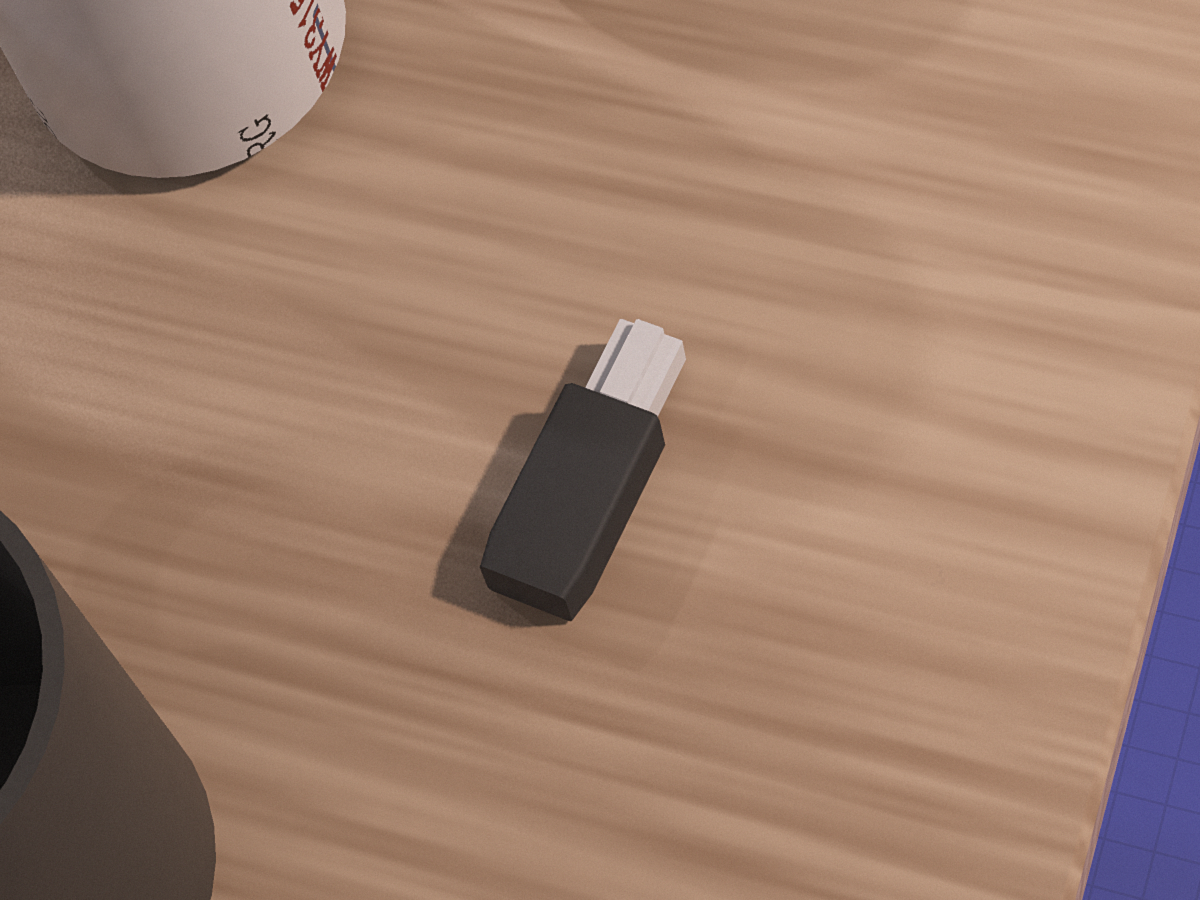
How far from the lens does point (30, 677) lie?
18.82 inches

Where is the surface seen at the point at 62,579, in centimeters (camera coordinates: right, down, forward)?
(-9.1, 2.2, 49.3)

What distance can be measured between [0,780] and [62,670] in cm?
9.0

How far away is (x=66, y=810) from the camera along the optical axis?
1.310ft

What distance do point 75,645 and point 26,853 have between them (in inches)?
1.13

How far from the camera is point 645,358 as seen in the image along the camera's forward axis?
0.485m

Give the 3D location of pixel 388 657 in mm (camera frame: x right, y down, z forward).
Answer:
(-35, 34, 480)

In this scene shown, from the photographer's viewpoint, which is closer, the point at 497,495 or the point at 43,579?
the point at 43,579

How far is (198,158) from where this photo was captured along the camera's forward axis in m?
0.513

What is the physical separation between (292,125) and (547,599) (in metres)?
0.105

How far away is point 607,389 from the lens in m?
0.484

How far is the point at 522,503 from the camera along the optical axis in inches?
18.74

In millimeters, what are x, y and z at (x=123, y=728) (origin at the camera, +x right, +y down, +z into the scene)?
(-69, 40, 420)

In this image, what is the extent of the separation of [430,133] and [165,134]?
1.90 inches

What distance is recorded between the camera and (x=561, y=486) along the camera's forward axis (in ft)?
1.564

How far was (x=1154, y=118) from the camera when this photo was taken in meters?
0.506

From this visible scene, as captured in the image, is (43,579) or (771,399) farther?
(771,399)

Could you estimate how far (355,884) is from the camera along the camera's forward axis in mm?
464

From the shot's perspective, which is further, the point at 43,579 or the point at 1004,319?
the point at 1004,319

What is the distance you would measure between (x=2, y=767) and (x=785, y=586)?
13.1 centimetres

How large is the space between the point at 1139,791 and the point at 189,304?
0.936 metres
